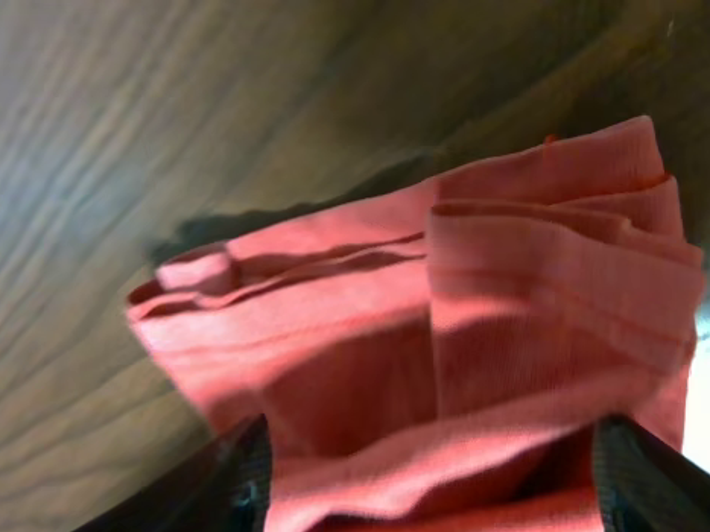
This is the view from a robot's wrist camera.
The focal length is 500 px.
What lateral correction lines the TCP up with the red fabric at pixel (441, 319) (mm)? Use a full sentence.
To be in line with the red fabric, the fingertips should slide 3mm right.
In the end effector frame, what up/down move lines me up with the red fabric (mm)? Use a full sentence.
The end-effector-frame vertical offset from the gripper line to the red fabric comes out to 16mm up.
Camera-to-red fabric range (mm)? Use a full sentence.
The z-distance from the camera to the red fabric is 109mm.
